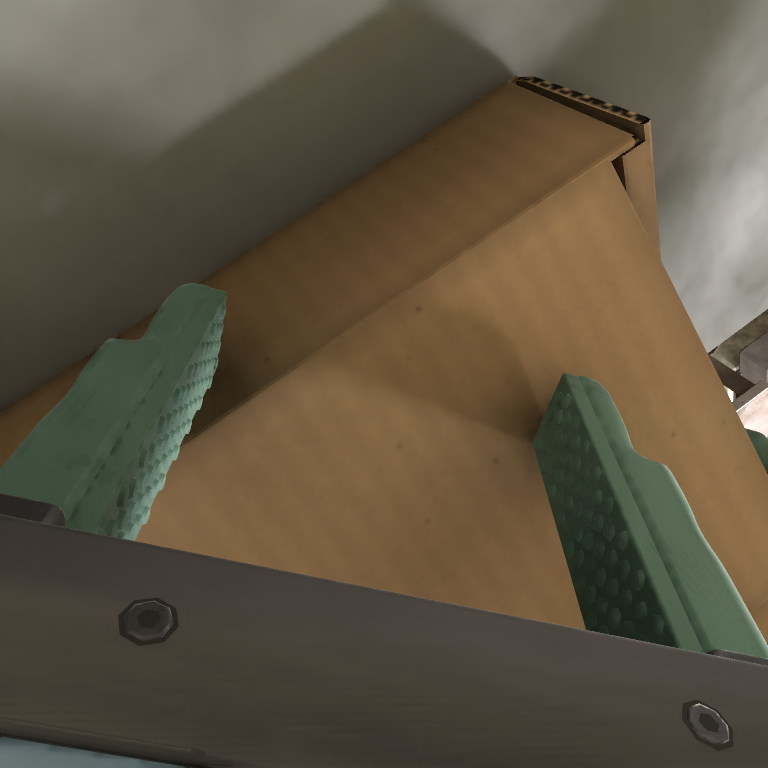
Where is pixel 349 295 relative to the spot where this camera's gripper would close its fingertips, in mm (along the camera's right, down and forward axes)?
(-9, -17, 2)

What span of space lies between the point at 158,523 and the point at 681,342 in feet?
0.419

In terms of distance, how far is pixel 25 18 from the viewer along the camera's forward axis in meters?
0.133

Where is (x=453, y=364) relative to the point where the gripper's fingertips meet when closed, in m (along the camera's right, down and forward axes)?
(0.015, -0.001, 0.001)

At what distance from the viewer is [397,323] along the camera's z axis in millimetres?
150

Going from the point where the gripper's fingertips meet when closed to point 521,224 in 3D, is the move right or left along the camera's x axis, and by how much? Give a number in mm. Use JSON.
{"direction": "right", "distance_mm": 29}

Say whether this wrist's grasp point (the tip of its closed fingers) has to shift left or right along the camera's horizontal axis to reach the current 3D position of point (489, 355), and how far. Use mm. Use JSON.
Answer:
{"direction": "right", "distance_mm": 23}

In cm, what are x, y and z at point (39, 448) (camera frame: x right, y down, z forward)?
(-4.5, 0.8, 8.9)

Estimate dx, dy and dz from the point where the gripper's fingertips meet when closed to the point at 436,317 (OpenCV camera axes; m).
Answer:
(0.011, -0.012, -0.001)

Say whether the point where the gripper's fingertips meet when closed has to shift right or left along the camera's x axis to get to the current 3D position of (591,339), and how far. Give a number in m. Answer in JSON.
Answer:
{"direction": "right", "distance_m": 0.047}

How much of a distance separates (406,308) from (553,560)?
0.236ft

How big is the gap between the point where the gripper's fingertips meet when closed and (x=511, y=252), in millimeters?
38

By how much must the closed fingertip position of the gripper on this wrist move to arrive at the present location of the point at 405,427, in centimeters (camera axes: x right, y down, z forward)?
(0.4, 1.3, 0.1)

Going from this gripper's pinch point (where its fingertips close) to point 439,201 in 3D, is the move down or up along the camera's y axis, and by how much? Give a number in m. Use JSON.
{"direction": "up", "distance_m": 0.041}

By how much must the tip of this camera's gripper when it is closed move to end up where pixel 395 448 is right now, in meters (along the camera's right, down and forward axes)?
(0.002, 0.017, 0.001)

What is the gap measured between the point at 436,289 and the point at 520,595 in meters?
0.077

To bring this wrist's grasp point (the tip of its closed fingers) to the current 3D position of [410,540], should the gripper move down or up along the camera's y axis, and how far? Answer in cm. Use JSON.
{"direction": "down", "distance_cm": 3.9}

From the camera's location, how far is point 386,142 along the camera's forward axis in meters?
0.183

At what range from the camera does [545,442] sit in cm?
15.1

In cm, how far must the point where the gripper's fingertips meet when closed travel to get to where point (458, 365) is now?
1.6
